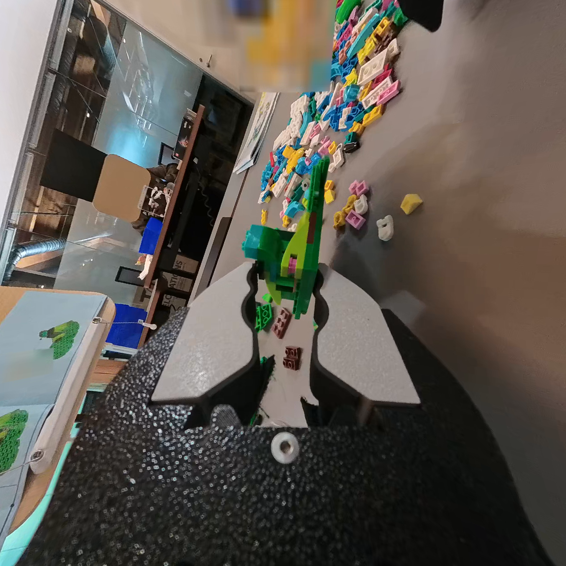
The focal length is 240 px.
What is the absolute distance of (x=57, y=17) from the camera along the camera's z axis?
258.9 centimetres

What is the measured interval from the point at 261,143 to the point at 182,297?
71.98 inches

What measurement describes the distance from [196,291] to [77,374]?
0.289 metres

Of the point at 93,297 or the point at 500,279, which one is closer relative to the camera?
the point at 500,279

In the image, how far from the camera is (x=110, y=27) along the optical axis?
282.1cm

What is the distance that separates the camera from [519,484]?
0.072 meters

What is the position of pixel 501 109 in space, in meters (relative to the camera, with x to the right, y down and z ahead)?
(0.097, -0.077, 0.106)

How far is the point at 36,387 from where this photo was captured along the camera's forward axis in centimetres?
33.8

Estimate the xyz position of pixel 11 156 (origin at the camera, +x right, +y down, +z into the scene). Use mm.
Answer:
(-3073, -1432, 2687)

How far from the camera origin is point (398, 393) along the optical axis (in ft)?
0.210

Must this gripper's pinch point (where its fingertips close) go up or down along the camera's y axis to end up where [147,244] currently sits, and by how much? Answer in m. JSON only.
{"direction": "up", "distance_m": 0.280}

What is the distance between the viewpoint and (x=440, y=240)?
0.370ft

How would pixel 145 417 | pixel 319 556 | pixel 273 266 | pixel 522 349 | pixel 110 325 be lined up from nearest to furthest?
pixel 319 556, pixel 145 417, pixel 522 349, pixel 273 266, pixel 110 325

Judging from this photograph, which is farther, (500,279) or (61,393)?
(61,393)

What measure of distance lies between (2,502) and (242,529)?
434 mm

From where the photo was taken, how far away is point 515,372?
0.080 metres

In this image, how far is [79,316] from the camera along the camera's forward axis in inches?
16.39

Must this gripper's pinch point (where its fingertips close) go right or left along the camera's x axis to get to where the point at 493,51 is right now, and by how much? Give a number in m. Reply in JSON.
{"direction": "right", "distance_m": 0.103}

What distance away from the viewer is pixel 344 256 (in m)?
0.168

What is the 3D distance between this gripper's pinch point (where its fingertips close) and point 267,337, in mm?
107

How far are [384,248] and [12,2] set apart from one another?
462.8 cm

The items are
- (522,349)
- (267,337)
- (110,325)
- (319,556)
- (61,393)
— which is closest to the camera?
(319,556)

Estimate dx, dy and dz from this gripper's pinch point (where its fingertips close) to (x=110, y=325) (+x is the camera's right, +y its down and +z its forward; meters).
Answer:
(-0.314, 0.086, 0.287)

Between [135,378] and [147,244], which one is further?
[147,244]

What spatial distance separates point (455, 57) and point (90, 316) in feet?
1.828

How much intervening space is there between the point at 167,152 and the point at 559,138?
9.357 feet

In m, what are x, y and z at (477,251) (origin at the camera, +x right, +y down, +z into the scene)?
(0.081, -0.013, 0.099)
